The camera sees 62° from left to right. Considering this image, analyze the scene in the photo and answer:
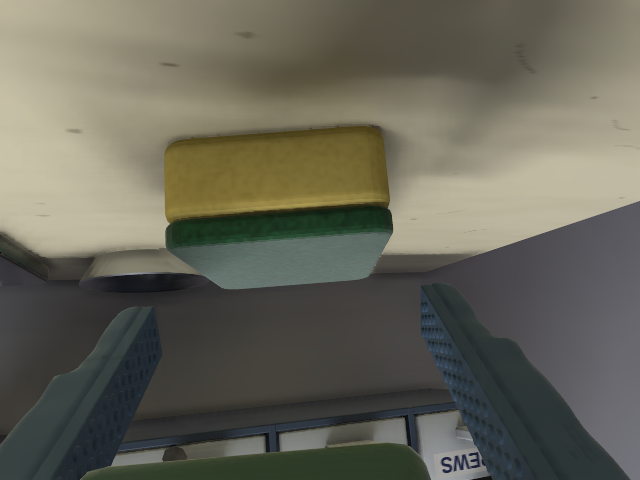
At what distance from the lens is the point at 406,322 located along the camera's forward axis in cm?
44.0

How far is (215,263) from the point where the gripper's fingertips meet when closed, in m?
0.031

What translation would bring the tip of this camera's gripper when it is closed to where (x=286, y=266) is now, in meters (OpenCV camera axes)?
(-0.003, -0.015, 0.022)

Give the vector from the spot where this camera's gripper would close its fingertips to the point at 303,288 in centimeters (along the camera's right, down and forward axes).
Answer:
(-0.4, 1.3, 25.0)

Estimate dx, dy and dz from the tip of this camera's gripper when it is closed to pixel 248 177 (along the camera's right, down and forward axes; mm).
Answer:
(-11, -42, -18)

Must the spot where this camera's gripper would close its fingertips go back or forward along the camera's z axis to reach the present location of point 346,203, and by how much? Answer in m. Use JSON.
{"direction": "back", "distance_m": 0.018}

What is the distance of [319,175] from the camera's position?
14.9 centimetres

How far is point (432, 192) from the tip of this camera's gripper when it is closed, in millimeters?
94

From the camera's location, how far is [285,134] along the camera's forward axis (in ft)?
0.499

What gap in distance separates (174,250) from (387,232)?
59 mm

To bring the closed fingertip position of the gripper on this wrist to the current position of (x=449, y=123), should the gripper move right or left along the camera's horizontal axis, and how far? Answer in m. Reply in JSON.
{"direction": "right", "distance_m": 0.047}

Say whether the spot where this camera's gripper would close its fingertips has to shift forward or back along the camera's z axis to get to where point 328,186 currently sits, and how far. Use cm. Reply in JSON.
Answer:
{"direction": "back", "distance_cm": 1.8}

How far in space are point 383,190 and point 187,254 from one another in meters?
0.059

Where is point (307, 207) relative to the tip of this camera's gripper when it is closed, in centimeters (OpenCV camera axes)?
(0.6, -3.4, -1.8)

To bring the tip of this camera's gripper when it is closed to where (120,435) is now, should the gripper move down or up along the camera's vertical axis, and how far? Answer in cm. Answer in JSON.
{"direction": "down", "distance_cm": 2.1}

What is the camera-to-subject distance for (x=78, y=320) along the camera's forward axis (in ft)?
1.171

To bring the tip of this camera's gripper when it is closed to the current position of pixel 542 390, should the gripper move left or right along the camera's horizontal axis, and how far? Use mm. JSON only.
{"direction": "right", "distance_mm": 54}

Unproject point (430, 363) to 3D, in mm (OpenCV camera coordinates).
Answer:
(90, 101, 439)

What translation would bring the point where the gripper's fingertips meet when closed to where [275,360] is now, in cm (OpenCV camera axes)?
(-2.4, 6.4, 23.0)

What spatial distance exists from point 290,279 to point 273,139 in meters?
0.082
